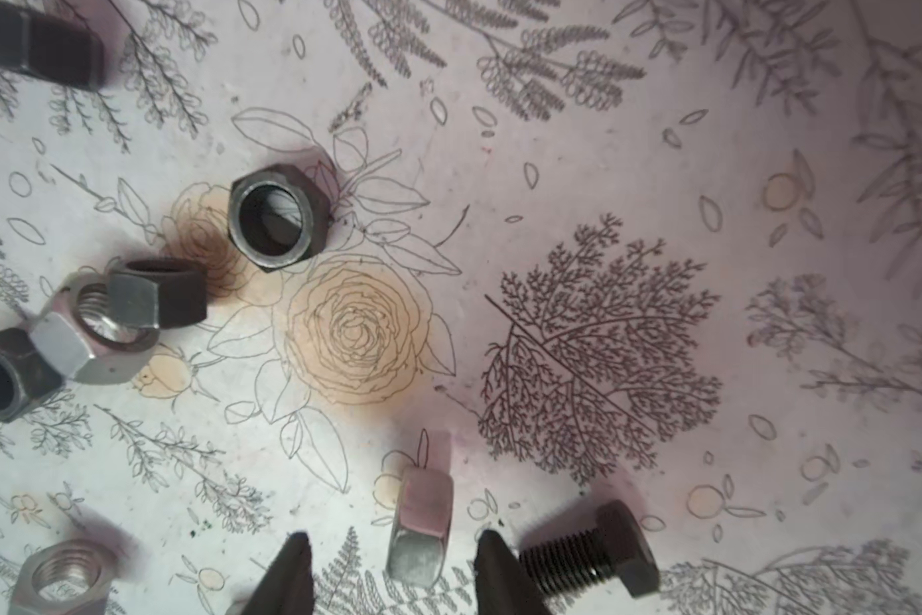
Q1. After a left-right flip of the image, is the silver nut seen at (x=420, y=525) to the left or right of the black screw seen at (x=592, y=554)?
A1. Right.

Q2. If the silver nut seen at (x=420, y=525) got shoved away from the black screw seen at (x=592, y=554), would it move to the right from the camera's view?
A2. No.

